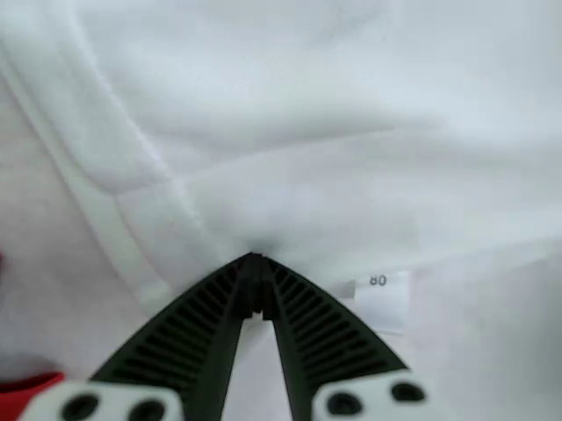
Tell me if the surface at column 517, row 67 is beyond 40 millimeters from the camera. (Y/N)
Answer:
Y.
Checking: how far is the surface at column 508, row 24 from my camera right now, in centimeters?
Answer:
About 9.8 centimeters.
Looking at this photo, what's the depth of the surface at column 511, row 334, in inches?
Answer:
About 5.0 inches.
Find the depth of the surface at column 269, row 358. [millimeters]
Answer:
About 132 millimeters.
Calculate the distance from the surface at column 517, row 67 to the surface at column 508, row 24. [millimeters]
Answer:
About 11 millimeters.
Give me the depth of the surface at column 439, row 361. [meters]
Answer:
About 0.131 meters.
